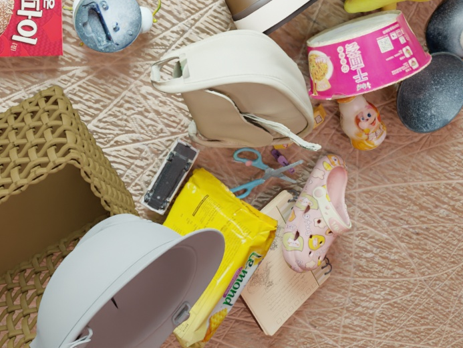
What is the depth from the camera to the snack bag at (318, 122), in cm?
95.5
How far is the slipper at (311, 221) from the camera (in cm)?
96.7
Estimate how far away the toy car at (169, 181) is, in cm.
89.6
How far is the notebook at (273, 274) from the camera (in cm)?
101.1
